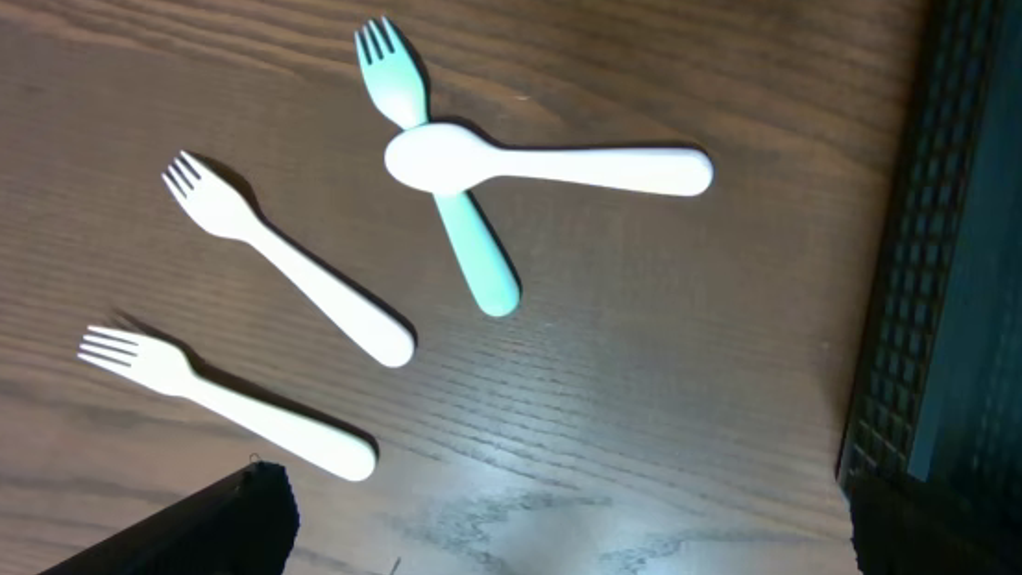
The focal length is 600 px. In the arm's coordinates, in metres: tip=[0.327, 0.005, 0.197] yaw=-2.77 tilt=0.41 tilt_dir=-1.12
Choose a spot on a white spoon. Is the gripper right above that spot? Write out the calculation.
White spoon: pixel (438, 156)
Spot straight below the gripper: (579, 330)
Error right in the image ≈ -0.069 m
Error up in the image ≈ 0.086 m
Image right, in the arm's axes = (cos(yaw), sin(yaw)) = (cos(-2.77), sin(-2.77)) = (-0.932, -0.363)
Image up, in the arm's axes = (-sin(yaw), cos(yaw)) = (0.363, -0.932)
Move = error right × image right + error up × image up = -0.069 × (-0.932, -0.363) + 0.086 × (0.363, -0.932) = (0.096, -0.055) m
New position = tip + move = (0.327, 0.005) + (0.096, -0.055) = (0.423, -0.050) m
Length of the move = √(0.096² + (-0.055)²) = 0.111 m
Lined up (within 0.02 m)? 0.111 ≥ 0.02, so no
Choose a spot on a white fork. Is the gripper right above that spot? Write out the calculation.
White fork: pixel (217, 207)
Spot straight below the gripper: (579, 330)
Error right in the image ≈ -0.187 m
Error up in the image ≈ 0.061 m
Image right, in the arm's axes = (cos(yaw), sin(yaw)) = (cos(-2.77), sin(-2.77)) = (-0.932, -0.363)
Image up, in the arm's axes = (-sin(yaw), cos(yaw)) = (0.363, -0.932)
Move = error right × image right + error up × image up = -0.187 × (-0.932, -0.363) + 0.061 × (0.363, -0.932) = (0.196, 0.011) m
New position = tip + move = (0.327, 0.005) + (0.196, 0.011) = (0.523, 0.016) m
Length of the move = √(0.196² + 0.011²) = 0.196 m
Lined up (within 0.02 m)? 0.196 ≥ 0.02, so no
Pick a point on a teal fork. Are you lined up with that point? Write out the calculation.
Teal fork: pixel (394, 80)
Spot straight below the gripper: (579, 330)
Error right in the image ≈ -0.091 m
Error up in the image ≈ 0.122 m
Image right, in the arm's axes = (cos(yaw), sin(yaw)) = (cos(-2.77), sin(-2.77)) = (-0.932, -0.363)
Image up, in the arm's axes = (-sin(yaw), cos(yaw)) = (0.363, -0.932)
Move = error right × image right + error up × image up = -0.091 × (-0.932, -0.363) + 0.122 × (0.363, -0.932) = (0.129, -0.081) m
New position = tip + move = (0.327, 0.005) + (0.129, -0.081) = (0.456, -0.076) m
Length of the move = √(0.129² + (-0.081)²) = 0.152 m
Lined up (within 0.02 m)? 0.152 ≥ 0.02, so no
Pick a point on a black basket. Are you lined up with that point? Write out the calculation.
Black basket: pixel (1000, 394)
Spot straight below the gripper: (579, 330)
Error right in the image ≈ 0.204 m
Error up in the image ≈ -0.028 m
Image right, in the arm's axes = (cos(yaw), sin(yaw)) = (cos(-2.77), sin(-2.77)) = (-0.932, -0.363)
Image up, in the arm's axes = (-sin(yaw), cos(yaw)) = (0.363, -0.932)
Move = error right × image right + error up × image up = 0.204 × (-0.932, -0.363) + (-0.028) × (0.363, -0.932) = (-0.200, -0.048) m
New position = tip + move = (0.327, 0.005) + (-0.200, -0.048) = (0.127, -0.043) m
Length of the move = √((-0.200)² + (-0.048)²) = 0.206 m
Lined up (within 0.02 m)? 0.206 ≥ 0.02, so no
